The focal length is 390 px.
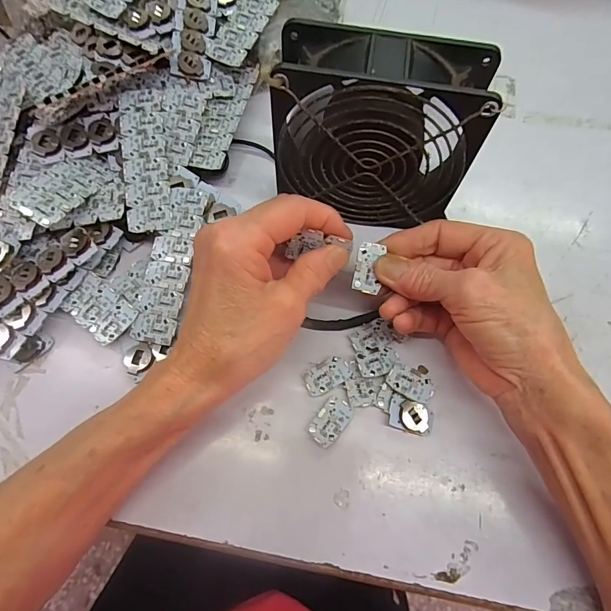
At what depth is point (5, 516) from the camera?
181 mm

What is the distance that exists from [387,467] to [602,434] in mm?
111

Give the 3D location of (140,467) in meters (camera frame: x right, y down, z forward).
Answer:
(-0.085, 0.083, 0.203)

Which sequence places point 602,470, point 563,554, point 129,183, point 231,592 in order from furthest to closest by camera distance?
point 231,592 → point 129,183 → point 563,554 → point 602,470

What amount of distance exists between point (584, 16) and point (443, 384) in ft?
1.369

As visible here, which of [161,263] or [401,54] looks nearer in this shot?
[401,54]

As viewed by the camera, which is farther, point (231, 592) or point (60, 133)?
point (231, 592)

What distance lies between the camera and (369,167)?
243 millimetres

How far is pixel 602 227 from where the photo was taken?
0.303 metres

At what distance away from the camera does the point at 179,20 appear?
30.6cm

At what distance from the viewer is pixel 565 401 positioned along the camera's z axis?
0.182 meters

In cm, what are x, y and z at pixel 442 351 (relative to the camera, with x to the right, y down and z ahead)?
(9.2, 3.1, 26.2)

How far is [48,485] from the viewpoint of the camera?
0.603 ft

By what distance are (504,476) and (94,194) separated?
32.2 cm

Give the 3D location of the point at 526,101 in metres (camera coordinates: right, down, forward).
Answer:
(0.201, -0.185, 0.356)

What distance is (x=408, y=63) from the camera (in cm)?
19.9

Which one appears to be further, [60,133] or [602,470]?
[60,133]

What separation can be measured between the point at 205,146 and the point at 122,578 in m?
0.398

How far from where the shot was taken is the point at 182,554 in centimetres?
37.6

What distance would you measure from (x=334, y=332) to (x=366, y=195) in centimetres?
9.6

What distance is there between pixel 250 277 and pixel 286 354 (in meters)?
0.088

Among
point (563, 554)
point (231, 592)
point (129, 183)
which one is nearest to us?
point (563, 554)

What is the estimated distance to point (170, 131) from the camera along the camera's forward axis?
0.285m
